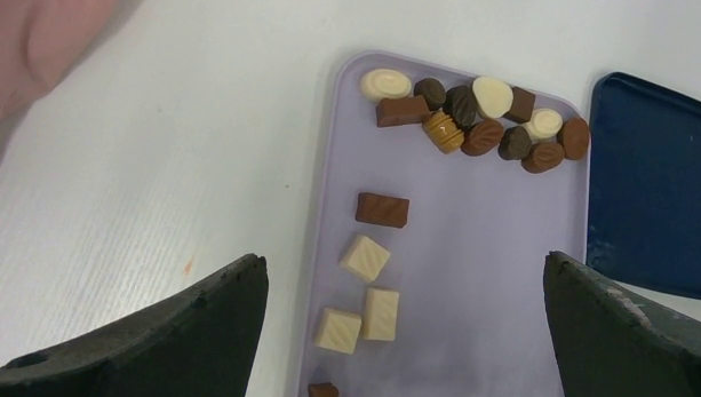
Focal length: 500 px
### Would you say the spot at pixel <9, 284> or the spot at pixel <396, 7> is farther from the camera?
the spot at pixel <396, 7>

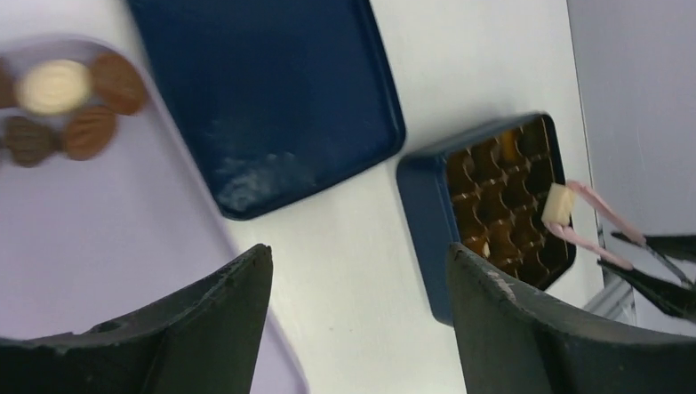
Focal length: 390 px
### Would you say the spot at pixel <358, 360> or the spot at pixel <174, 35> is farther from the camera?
the spot at pixel <358, 360>

